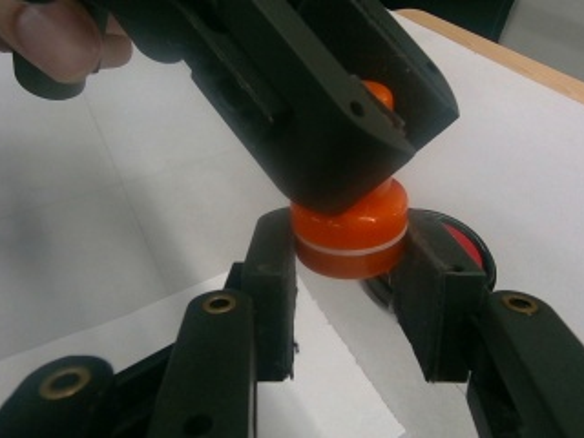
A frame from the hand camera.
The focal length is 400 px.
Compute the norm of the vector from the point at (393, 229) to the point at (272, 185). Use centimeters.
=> They're about 17.7 cm apart.
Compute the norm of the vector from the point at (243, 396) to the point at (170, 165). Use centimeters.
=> They're about 24.5 cm apart.
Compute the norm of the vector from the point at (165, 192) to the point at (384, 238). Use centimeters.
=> They're about 19.5 cm apart.
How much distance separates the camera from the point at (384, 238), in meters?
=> 0.089 m, roughly.
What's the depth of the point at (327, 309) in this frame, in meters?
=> The depth is 0.194 m.
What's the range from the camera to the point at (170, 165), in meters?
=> The camera is 0.275 m from the point at (170, 165).
